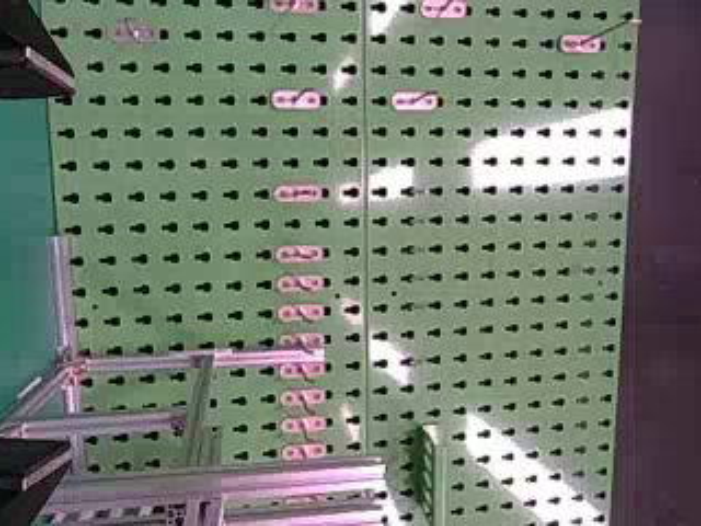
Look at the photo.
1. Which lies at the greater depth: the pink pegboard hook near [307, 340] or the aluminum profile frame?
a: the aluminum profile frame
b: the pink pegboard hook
b: the pink pegboard hook
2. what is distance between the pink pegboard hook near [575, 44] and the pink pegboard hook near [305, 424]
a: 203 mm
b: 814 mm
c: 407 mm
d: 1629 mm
b: 814 mm
